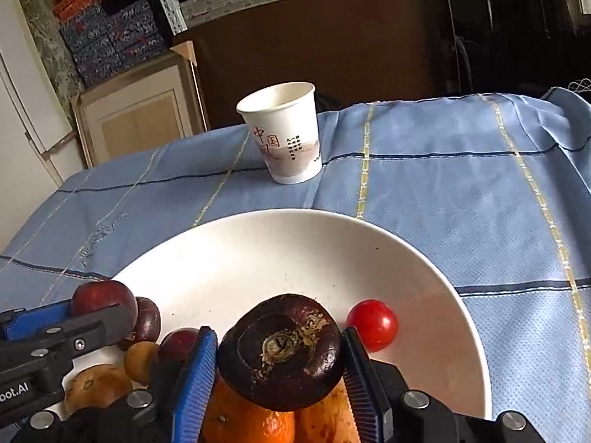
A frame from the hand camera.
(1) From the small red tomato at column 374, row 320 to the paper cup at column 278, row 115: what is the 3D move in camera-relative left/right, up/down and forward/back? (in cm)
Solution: left 4.8 centimetres, then up 14.7 centimetres, then forward 11.2 centimetres
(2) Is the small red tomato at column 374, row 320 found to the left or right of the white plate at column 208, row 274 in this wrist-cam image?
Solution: right
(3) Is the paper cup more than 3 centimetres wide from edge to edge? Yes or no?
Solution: yes
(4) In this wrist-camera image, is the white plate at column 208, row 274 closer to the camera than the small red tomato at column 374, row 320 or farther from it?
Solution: farther
